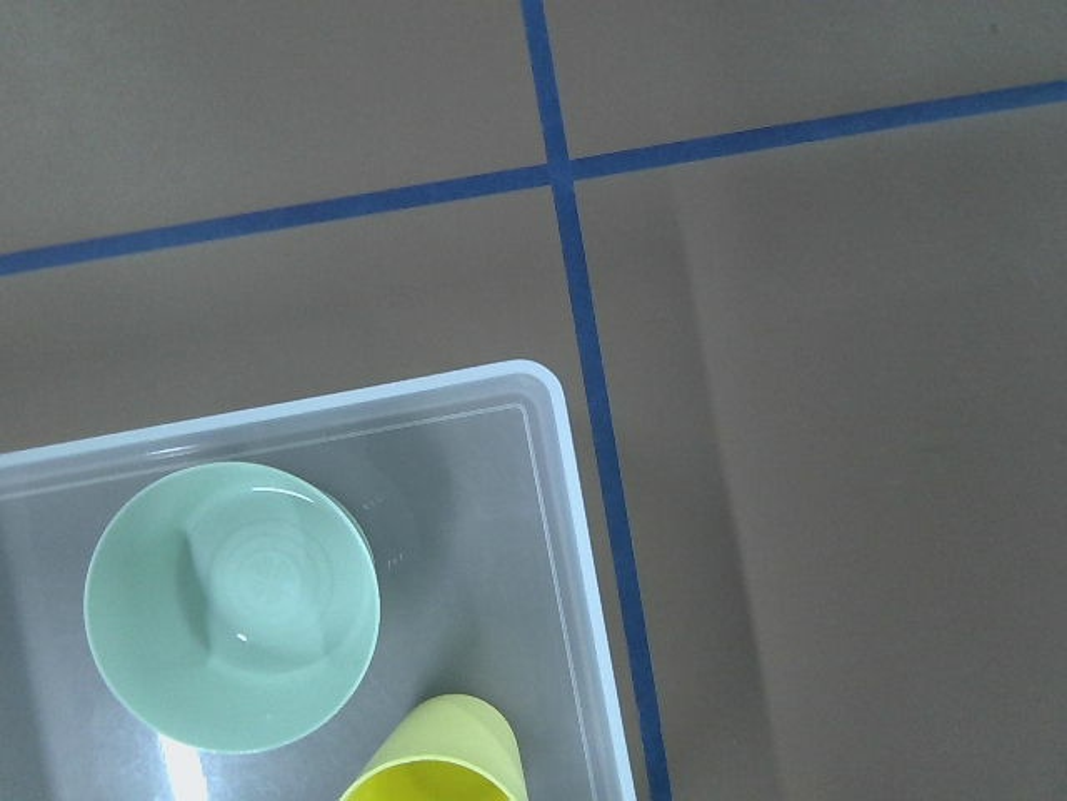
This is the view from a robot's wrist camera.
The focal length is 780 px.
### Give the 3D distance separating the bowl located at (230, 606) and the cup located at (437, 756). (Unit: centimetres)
13.1 centimetres.

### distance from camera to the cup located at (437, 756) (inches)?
11.1 inches.

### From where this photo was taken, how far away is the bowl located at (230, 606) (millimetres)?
353 millimetres.

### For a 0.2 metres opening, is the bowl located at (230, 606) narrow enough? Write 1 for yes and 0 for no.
1

